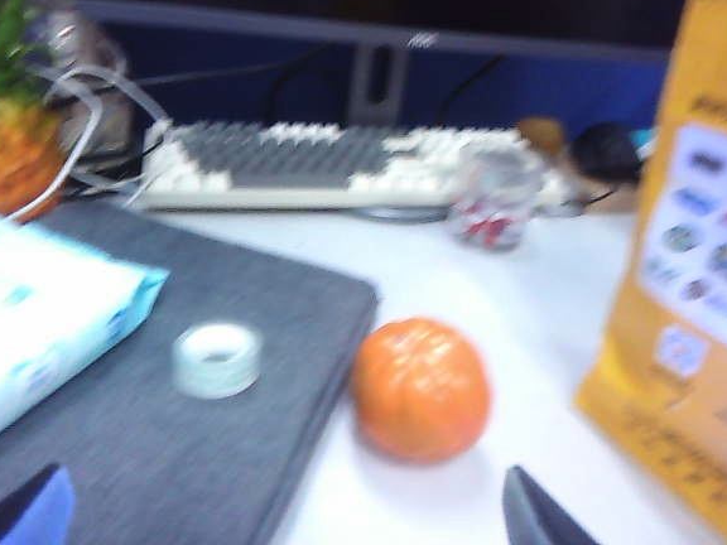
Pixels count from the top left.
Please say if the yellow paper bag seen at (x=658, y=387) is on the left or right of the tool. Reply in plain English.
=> With respect to the fingers, the yellow paper bag seen at (x=658, y=387) is located on the right.
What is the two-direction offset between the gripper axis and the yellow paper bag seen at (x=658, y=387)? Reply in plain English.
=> To center the yellow paper bag seen at (x=658, y=387) on the tool axis, the gripper moves 17.2 cm to the right and 12.9 cm down.
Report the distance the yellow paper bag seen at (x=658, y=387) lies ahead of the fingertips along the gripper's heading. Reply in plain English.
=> The approach depth from the fingertips to the yellow paper bag seen at (x=658, y=387) is about 16.0 cm.
